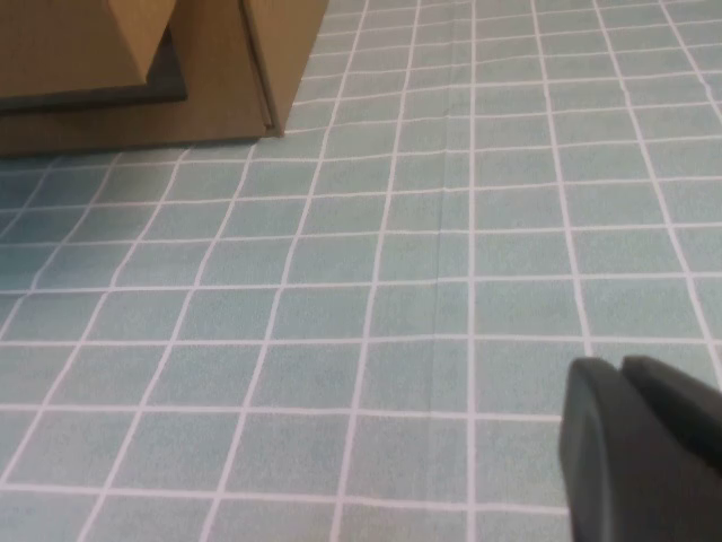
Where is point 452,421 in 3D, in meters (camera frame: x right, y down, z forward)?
(0.040, 0.057, 0.270)

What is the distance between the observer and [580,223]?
35.1cm

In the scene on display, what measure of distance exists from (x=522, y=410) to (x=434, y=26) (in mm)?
396

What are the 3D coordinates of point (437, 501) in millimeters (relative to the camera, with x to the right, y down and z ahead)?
(30, 80, 245)

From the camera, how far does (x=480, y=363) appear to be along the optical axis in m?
0.291

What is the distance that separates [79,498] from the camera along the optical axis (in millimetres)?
269

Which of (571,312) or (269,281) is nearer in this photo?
(571,312)

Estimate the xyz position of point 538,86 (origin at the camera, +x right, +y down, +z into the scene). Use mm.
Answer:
(127, -131, 466)

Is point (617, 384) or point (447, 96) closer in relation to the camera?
point (617, 384)

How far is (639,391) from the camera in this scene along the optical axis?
0.303ft

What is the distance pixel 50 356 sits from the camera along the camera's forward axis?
1.092ft

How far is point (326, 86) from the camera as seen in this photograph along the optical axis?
51.0cm

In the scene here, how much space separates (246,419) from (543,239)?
0.171m

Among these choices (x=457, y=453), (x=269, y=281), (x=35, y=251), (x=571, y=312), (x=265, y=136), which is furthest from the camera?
(x=265, y=136)

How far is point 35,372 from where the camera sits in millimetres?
326

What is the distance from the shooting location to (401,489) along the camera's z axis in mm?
251

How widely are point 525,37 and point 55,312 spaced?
1.280 feet

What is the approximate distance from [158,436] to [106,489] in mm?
28

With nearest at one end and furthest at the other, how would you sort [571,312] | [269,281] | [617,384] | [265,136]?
[617,384] → [571,312] → [269,281] → [265,136]

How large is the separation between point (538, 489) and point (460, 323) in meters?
0.087

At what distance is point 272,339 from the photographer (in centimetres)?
31.9

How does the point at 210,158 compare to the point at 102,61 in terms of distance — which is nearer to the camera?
the point at 102,61

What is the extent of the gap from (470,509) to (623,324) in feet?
0.364
